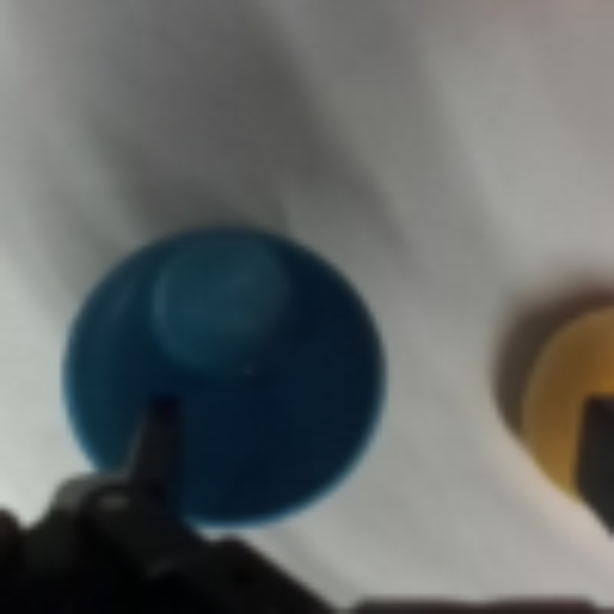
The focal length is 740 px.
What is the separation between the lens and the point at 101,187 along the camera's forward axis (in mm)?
249

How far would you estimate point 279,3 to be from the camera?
0.780 feet

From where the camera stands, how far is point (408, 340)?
0.888ft

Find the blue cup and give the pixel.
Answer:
(224, 371)

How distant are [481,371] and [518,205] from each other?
61mm

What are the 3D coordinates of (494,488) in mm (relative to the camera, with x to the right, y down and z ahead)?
(71, 69, 288)

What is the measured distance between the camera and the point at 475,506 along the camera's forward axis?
0.951 ft

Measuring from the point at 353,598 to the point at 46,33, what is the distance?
23.8 cm

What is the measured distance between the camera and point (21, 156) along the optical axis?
0.245m

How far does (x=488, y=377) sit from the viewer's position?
0.907 ft

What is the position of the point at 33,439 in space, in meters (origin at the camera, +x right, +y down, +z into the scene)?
(-0.103, 0.050, 0.272)

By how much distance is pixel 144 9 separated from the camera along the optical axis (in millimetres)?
235

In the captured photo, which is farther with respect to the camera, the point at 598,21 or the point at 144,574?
the point at 598,21

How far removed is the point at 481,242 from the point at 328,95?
73mm

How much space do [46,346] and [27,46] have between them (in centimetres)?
10.3

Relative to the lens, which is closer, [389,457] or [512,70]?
[512,70]

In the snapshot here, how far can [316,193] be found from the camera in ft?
0.835

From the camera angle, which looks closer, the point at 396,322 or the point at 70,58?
the point at 70,58
